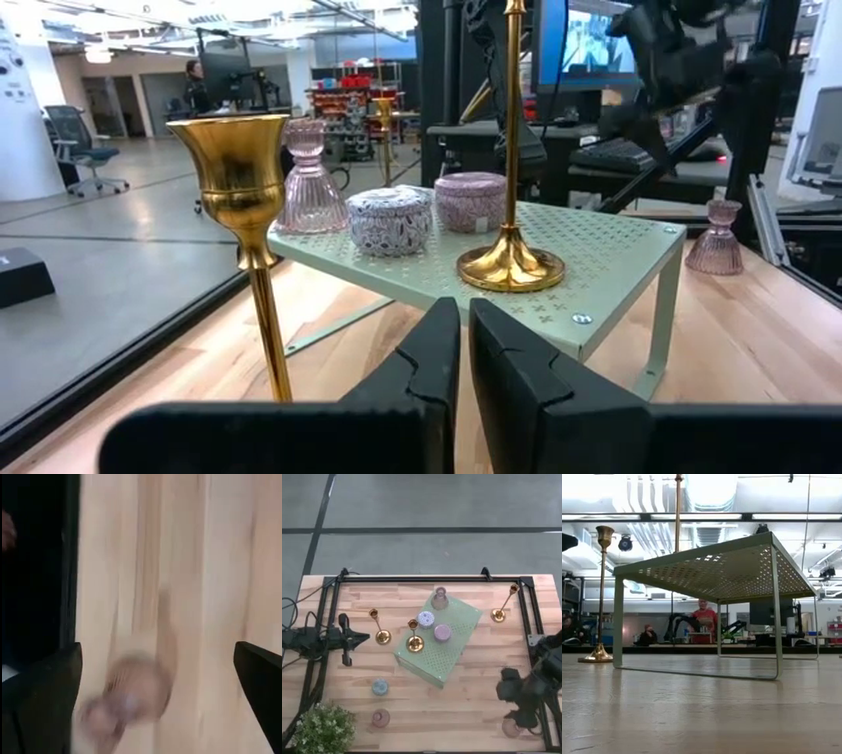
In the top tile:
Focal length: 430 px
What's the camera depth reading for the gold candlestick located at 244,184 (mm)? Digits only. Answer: 128
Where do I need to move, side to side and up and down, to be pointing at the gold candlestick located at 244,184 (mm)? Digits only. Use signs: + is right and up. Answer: (-64, +28)
